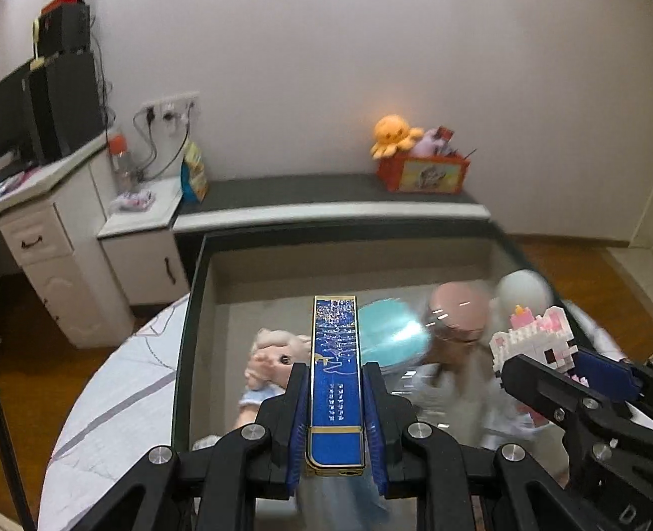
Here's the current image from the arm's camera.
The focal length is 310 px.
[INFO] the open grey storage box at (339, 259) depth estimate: 0.264 meters
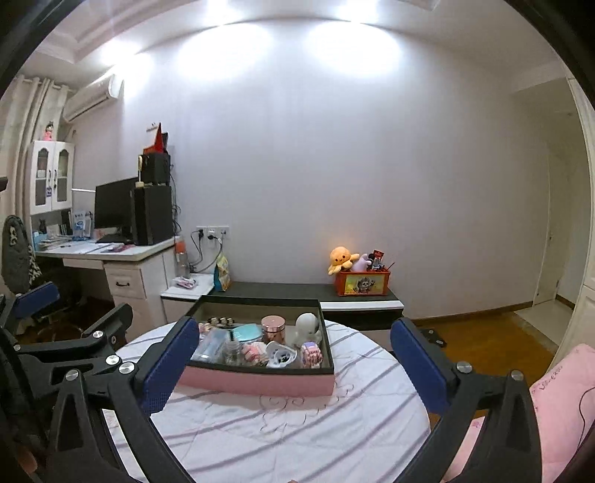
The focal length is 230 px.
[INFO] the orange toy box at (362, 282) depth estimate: 1.340 meters
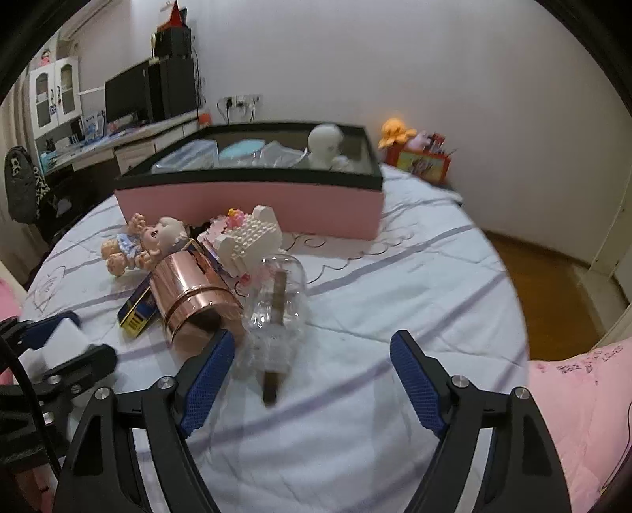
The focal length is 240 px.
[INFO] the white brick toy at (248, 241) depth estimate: 0.129 meters
